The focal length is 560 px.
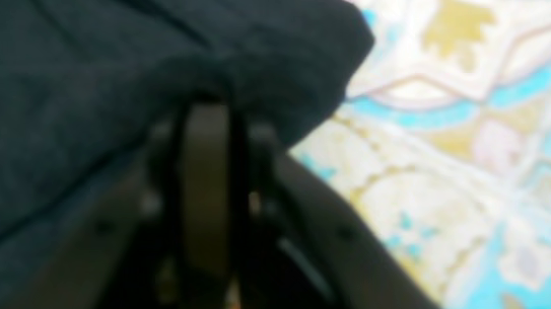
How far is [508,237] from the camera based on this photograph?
128mm

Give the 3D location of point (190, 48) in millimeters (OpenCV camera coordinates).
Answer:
(-20, -25, 129)

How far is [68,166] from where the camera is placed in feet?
0.428

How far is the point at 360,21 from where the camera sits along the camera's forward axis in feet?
0.442

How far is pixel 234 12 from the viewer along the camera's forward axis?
0.128 m

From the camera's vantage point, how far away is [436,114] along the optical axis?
13.3 cm

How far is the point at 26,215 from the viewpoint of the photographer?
13.1 centimetres

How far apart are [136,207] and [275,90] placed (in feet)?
0.162

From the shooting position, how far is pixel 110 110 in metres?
0.130

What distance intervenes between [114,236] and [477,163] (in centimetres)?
8.6

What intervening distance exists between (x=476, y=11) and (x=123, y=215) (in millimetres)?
94

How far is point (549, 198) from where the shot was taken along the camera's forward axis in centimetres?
12.7

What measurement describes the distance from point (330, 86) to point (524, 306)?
0.065m

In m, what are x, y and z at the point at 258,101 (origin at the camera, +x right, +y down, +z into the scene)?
(-0.004, -0.011, 0.122)

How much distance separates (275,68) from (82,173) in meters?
0.053

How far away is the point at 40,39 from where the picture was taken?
13.9cm

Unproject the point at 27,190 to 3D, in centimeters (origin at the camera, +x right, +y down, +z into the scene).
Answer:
(-6.1, 0.9, 13.1)
